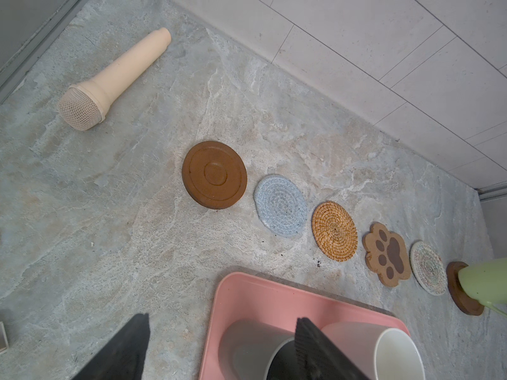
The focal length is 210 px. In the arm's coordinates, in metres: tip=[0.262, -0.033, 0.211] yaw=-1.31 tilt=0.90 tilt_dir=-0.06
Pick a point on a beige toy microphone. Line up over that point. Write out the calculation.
Beige toy microphone: pixel (116, 79)
Where the gripper would land: (167, 298)
Offset right in the image ≈ -0.099 m
Offset up in the image ≈ 0.272 m
Image right, in the arm's axes = (cos(yaw), sin(yaw)) = (cos(-1.31), sin(-1.31)) = (0.258, -0.966)
Image up, in the arm's axes = (-sin(yaw), cos(yaw)) = (0.966, 0.258)
Move = offset right × image right + offset up × image up = -0.099 × (0.258, -0.966) + 0.272 × (0.966, 0.258) = (0.237, 0.166) m
New position = tip + move = (0.262, -0.033) + (0.237, 0.166) = (0.499, 0.133) m
Distance to move = √(0.237² + 0.166²) = 0.289 m
Already lined up (within 0.02 m)? 0.289 ≥ 0.02, so no
